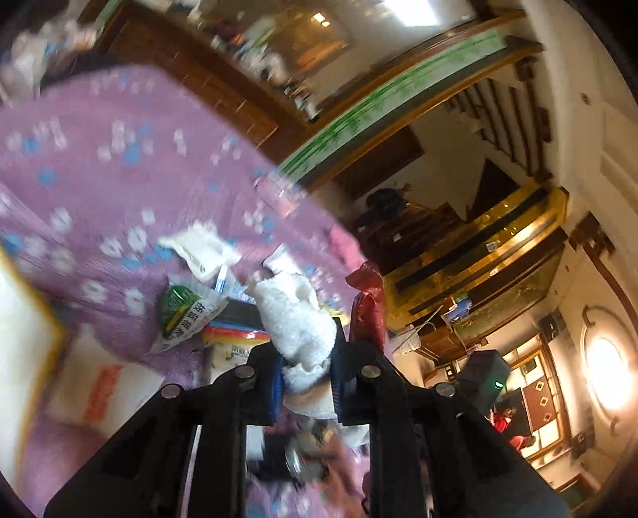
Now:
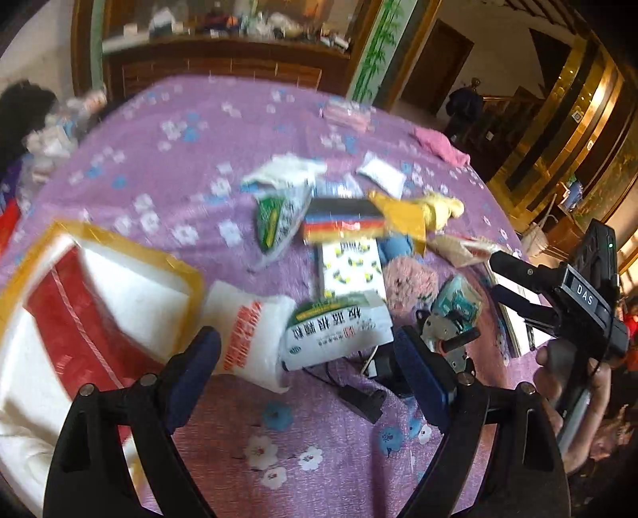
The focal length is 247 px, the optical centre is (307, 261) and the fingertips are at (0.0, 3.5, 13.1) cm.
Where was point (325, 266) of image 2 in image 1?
[213, 366]
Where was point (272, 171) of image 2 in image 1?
[190, 244]
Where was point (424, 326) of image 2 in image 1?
[291, 438]
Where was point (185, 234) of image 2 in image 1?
[92, 288]
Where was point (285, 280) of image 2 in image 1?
[175, 366]
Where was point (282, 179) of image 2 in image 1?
[197, 259]
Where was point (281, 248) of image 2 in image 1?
[180, 340]
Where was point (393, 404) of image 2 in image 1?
[258, 490]
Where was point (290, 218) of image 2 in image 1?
[197, 317]
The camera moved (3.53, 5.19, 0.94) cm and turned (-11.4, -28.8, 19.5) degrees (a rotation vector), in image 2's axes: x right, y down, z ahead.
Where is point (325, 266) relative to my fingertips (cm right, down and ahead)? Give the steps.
Match in image 1: (213, 366)
Lens distortion: too large to triangulate
Estimated depth ≈ 20.3 cm
Right of the camera = (x - centre x) × depth / focal length = (325 - 307) × 20.3 / 247 = 1.5 cm
Down from the camera = (y - centre y) × depth / focal length = (266 - 261) × 20.3 / 247 = 0.4 cm
From the fingertips = (right, down, depth) - fingertips = (1.5, 0.4, 20.3) - (0.0, 3.5, 13.1) = (1.5, -3.1, 7.2) cm
Between the fingers? no
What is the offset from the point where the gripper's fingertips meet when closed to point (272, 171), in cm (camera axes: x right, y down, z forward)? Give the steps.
Match in image 1: (190, 244)
Lens distortion: too large to triangulate
Estimated depth ≈ 26.4 cm
Right of the camera ≈ -3.9 cm
Down from the camera ≈ -10.1 cm
From the fingertips = (right, down, depth) - fingertips = (-3.9, -10.1, 26.4) - (0.0, 3.5, 13.1) = (-3.9, -13.6, 13.3) cm
Between the fingers? no
